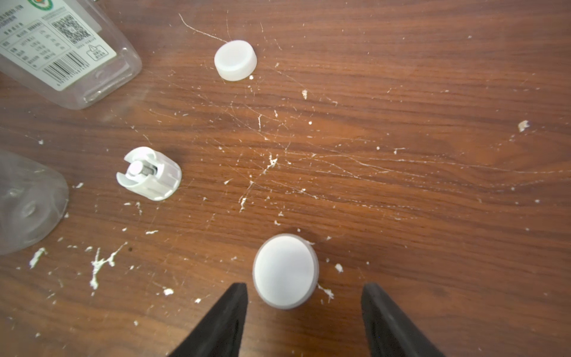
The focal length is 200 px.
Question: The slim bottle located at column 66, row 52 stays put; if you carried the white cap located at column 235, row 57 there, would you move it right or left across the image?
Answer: left

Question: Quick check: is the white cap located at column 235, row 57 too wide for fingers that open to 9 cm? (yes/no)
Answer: No

